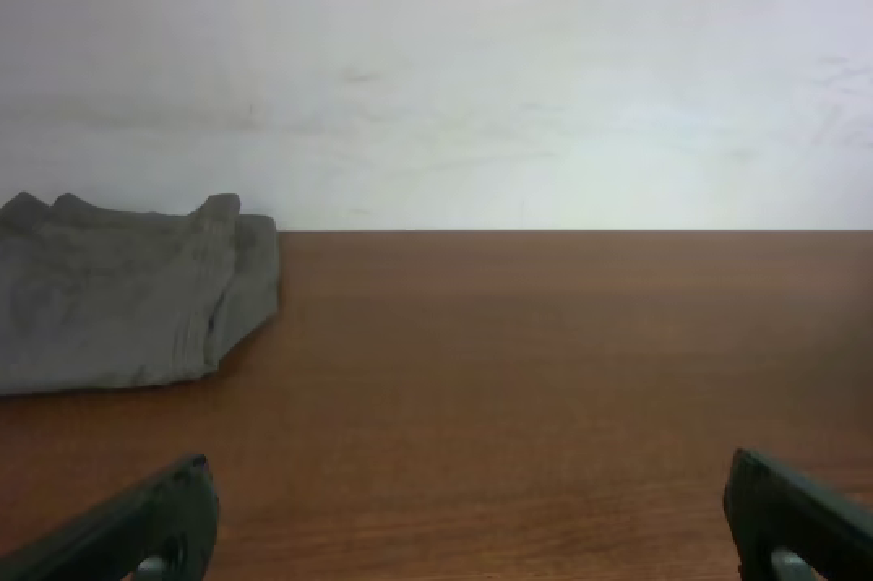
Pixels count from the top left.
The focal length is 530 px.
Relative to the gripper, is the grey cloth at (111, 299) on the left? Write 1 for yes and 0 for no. 1
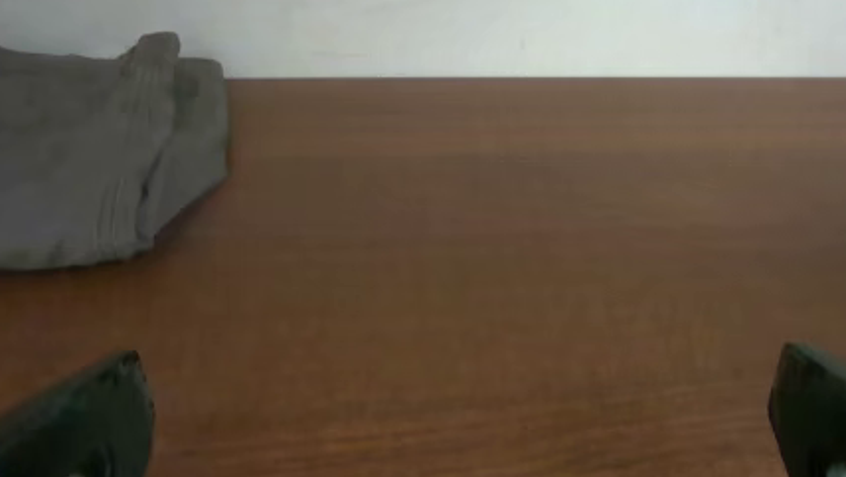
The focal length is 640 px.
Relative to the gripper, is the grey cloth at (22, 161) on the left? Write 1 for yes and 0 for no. 1
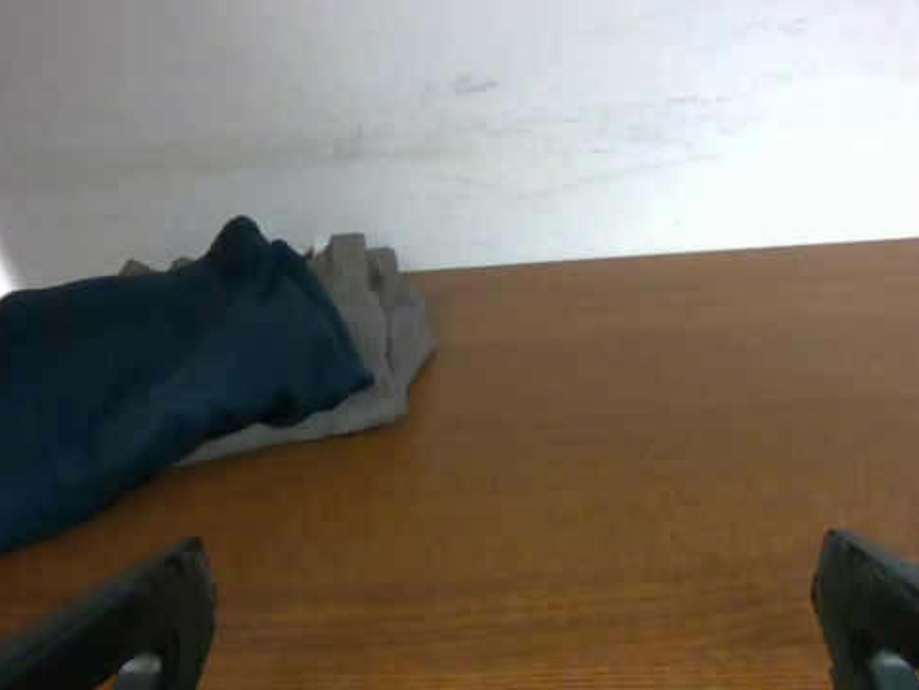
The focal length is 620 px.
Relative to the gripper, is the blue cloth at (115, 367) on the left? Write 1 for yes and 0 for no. 1
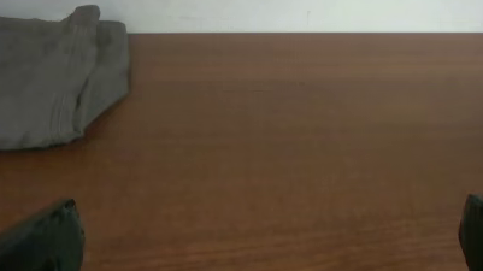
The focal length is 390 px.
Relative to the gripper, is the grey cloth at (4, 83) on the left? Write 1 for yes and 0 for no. 1
